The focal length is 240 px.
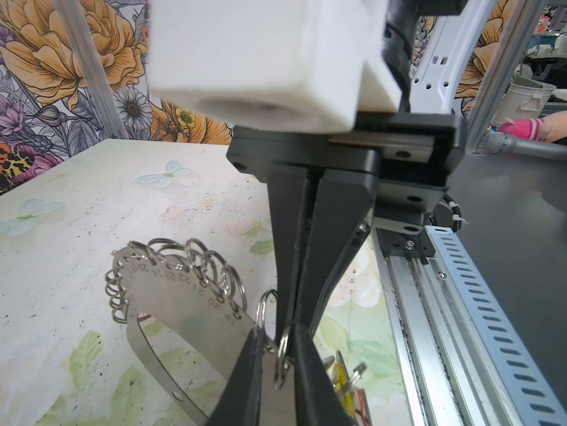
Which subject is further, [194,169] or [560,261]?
[194,169]

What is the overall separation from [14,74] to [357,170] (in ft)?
2.541

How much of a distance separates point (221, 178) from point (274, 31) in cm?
50.1

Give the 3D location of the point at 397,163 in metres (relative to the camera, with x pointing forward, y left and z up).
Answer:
(0.106, -0.050, 0.021)

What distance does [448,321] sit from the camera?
273 mm

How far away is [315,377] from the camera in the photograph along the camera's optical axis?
6.9cm

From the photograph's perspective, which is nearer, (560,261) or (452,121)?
(452,121)

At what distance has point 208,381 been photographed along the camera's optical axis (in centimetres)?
22.6

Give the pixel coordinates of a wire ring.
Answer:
[283,358]

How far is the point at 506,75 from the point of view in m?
0.518

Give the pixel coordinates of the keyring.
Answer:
[184,295]

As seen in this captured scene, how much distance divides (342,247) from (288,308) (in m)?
0.033

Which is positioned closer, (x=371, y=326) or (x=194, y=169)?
(x=371, y=326)

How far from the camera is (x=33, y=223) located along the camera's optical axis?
1.308 feet

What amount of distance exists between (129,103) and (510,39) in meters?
0.954

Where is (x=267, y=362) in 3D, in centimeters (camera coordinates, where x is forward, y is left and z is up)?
(10.1, 0.7, -5.8)

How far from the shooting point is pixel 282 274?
0.103m

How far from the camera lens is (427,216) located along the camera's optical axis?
126mm

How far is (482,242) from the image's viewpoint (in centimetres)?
36.3
